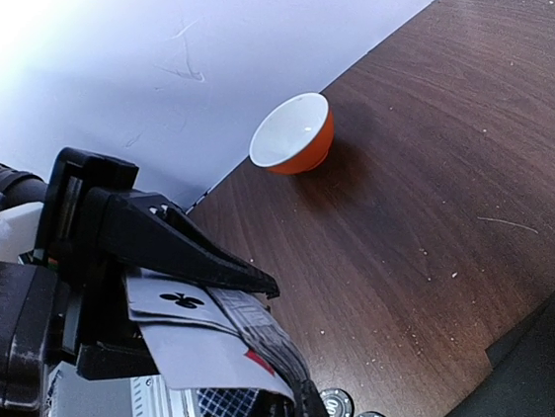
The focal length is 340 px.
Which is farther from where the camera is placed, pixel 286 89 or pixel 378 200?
pixel 286 89

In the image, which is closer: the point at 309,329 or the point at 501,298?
the point at 501,298

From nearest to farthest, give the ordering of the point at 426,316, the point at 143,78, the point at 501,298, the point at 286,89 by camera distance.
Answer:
the point at 501,298, the point at 426,316, the point at 143,78, the point at 286,89

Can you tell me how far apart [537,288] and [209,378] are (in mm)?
234

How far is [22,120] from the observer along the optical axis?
0.448 m

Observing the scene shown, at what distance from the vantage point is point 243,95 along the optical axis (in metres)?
0.548

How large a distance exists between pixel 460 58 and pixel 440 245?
25.8cm

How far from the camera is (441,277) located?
243 mm

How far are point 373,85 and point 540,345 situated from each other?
1.251 feet

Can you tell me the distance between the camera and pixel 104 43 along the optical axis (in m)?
0.432

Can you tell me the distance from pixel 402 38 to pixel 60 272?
0.530m

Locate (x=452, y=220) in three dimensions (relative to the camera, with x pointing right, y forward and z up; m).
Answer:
(0.151, 0.262, -0.010)

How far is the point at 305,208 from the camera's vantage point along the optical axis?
0.390 m

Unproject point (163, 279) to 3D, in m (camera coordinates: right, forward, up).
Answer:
(-0.043, 0.120, -0.027)

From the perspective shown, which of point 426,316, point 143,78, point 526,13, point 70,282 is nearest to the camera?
point 70,282

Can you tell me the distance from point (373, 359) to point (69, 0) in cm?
60.1

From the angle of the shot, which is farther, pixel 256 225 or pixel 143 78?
pixel 143 78

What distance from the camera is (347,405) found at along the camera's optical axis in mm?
231

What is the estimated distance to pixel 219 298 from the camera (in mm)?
119

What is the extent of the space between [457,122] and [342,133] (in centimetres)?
15.2

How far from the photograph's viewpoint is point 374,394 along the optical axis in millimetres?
224

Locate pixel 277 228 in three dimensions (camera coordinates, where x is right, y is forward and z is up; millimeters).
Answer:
(1, 400, -24)

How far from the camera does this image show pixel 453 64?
1.163 ft
